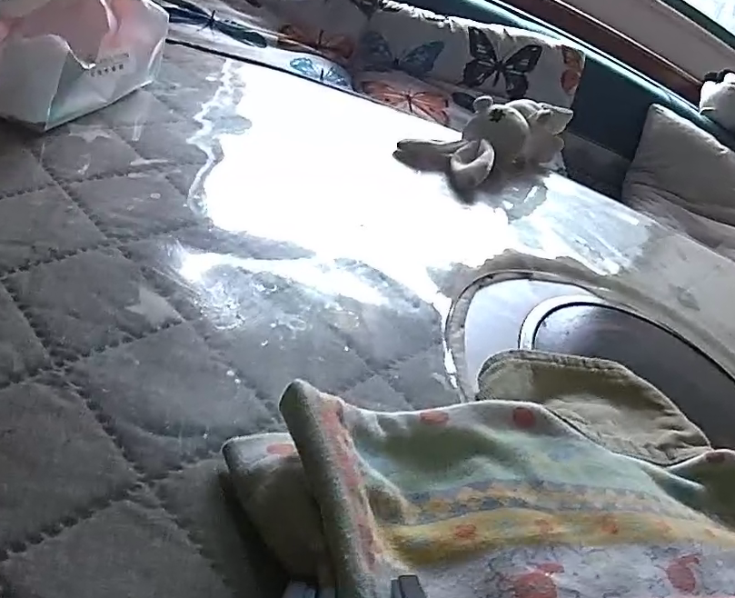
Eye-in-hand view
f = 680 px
Q: Given the point at 354,540 and the point at 206,303, return the one farther from the camera.
A: The point at 206,303.
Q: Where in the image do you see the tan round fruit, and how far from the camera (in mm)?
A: Tan round fruit not visible.
Q: i need the depth for the point at 610,550
A: 191 millimetres.
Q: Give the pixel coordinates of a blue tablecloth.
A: Blue tablecloth not found.
